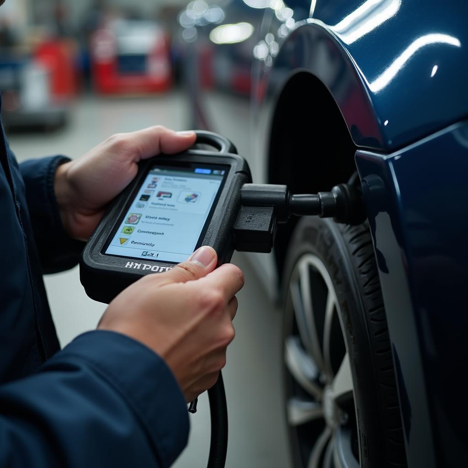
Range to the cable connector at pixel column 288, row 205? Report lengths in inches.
28.0 inches
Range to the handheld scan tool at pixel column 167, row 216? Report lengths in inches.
28.8 inches
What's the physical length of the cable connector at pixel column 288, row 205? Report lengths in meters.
0.114 meters
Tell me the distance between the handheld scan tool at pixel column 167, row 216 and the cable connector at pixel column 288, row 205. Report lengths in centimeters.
11.2 centimeters
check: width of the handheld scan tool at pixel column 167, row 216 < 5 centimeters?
no
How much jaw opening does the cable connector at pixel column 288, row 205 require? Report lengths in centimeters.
5.9 centimeters
